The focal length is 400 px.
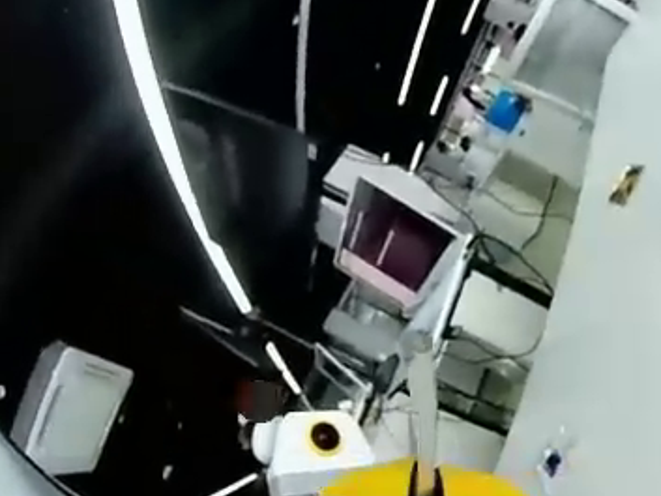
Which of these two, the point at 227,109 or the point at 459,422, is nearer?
the point at 227,109

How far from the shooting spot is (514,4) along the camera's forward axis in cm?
406.1

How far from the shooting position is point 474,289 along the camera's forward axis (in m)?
1.93

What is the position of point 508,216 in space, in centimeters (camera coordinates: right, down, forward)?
(164.0, -31.9, 342.1)

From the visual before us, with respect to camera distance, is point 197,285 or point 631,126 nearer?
point 631,126

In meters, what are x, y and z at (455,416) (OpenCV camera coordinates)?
(0.529, 0.743, 1.562)

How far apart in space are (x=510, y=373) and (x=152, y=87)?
7.720 feet

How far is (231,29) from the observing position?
2382 millimetres

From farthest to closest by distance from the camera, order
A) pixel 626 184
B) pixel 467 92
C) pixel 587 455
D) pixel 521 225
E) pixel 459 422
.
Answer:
pixel 467 92
pixel 521 225
pixel 459 422
pixel 626 184
pixel 587 455

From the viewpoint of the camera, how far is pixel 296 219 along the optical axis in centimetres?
81.1

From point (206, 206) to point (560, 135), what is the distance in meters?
2.41

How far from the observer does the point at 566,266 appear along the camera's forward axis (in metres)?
0.48

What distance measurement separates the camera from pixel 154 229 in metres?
2.83

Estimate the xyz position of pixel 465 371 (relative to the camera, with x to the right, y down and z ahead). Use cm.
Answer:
(82.7, 77.7, 228.9)

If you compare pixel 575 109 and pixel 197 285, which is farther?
pixel 197 285

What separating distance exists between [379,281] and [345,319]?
4.85m

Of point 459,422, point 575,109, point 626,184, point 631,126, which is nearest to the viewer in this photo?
point 626,184

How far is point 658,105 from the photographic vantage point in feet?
1.26

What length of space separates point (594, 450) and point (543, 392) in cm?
14.5

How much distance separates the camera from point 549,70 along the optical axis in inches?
38.54

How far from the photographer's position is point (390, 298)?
959 millimetres

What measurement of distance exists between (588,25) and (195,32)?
2204 mm

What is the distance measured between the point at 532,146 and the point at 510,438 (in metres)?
2.70
